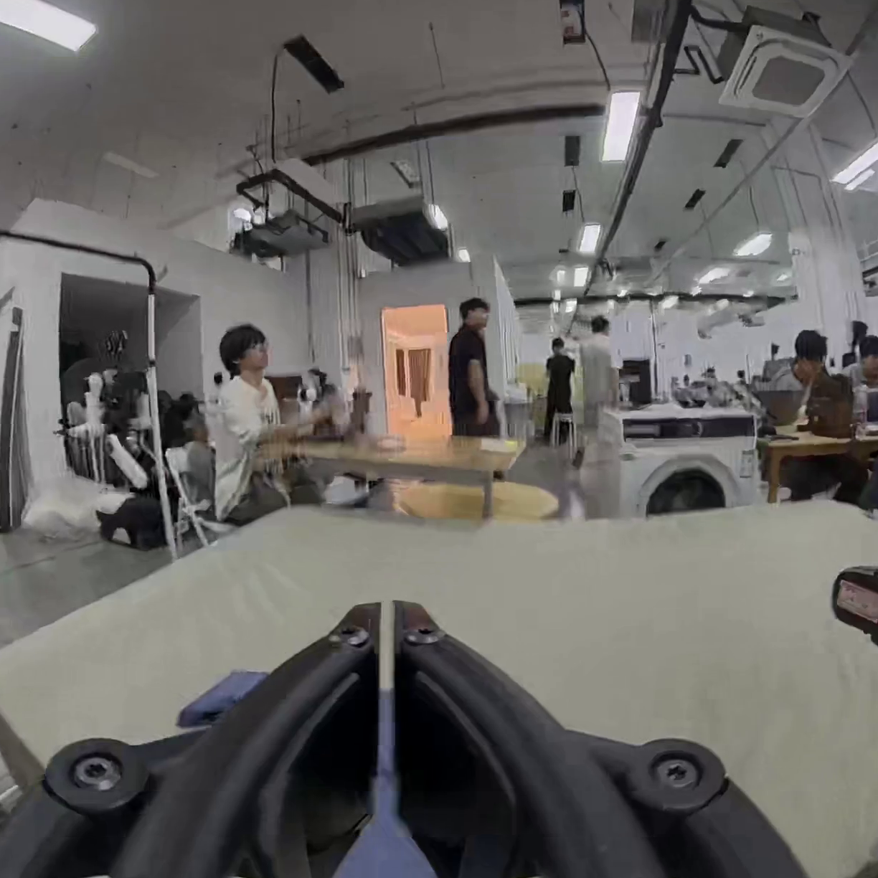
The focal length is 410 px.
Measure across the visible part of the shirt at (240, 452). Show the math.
Physical size ≈ 57.2 cm
Edges: (227, 513), (254, 388)
Size in pixels = √((254 − 227)² + (513 − 388)²) = 128 px
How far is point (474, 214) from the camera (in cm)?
785.4
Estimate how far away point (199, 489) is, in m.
2.062
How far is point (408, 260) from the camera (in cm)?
623.8
